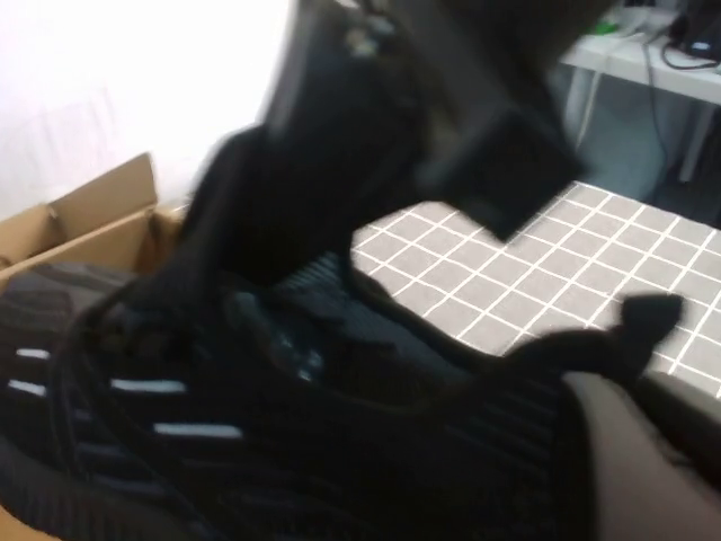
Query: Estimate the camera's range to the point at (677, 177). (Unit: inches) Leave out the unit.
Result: 69.3
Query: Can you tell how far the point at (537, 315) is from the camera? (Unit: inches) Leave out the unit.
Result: 24.4
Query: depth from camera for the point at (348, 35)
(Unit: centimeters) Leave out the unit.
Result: 15.1
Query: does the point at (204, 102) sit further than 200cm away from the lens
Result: No
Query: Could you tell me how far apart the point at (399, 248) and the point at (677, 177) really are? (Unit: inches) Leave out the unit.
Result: 52.6
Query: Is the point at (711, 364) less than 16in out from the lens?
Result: No
